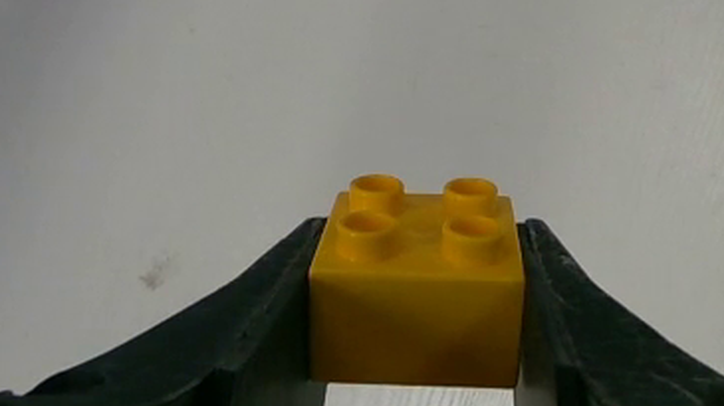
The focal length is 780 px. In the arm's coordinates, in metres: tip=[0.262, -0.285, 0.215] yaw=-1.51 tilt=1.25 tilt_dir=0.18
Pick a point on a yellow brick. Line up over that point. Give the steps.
Yellow brick: pixel (417, 276)
Spot straight below the gripper: (417, 238)
Offset right in the image ≈ 0.013 m
Offset up in the image ≈ -0.015 m
Image right, in the arm's axes = (cos(yaw), sin(yaw)) = (cos(-1.51), sin(-1.51)) = (0.061, -0.998)
Image up, in the arm's axes = (-sin(yaw), cos(yaw)) = (0.998, 0.061)
Move = offset right × image right + offset up × image up = 0.013 × (0.061, -0.998) + (-0.015) × (0.998, 0.061) = (-0.014, -0.014) m
Goal = tip + move = (0.262, -0.285) + (-0.014, -0.014) = (0.248, -0.299) m
Distance to move = √((-0.014)² + (-0.014)²) = 0.01980 m
Already lined up (within 0.02 m)? 0.01980 < 0.02, so yes
